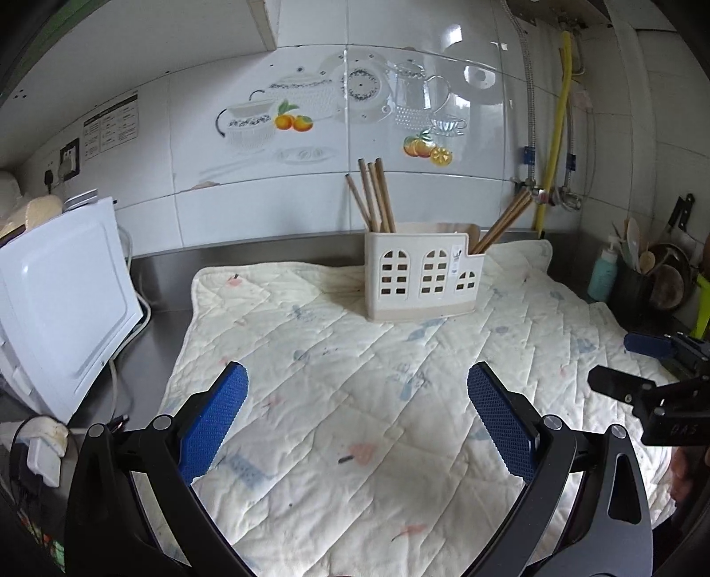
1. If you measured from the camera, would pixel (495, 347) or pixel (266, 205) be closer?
pixel (495, 347)
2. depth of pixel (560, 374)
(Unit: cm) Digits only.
28.4
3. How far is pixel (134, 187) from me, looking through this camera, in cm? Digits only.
37.3
